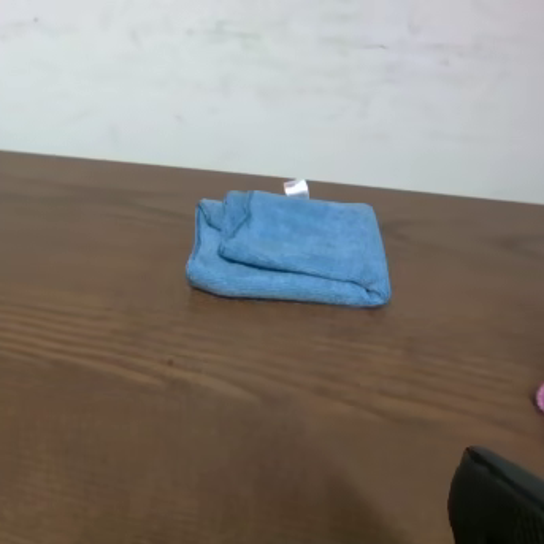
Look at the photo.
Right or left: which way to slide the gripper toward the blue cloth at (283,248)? right
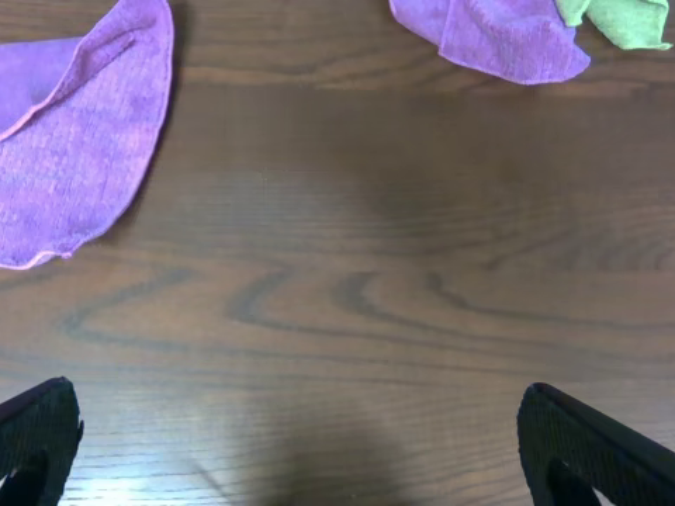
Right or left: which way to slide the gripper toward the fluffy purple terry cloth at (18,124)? left
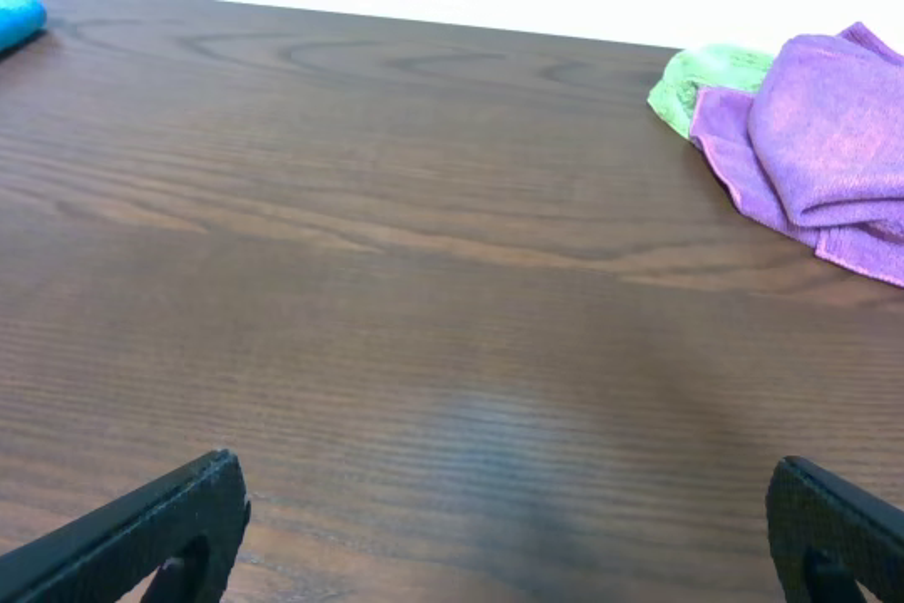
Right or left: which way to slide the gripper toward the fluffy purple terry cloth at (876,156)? right
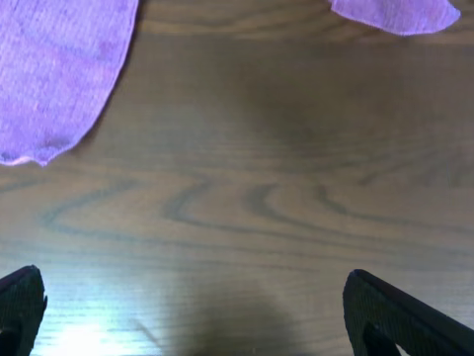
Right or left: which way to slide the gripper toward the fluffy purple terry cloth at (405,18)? right
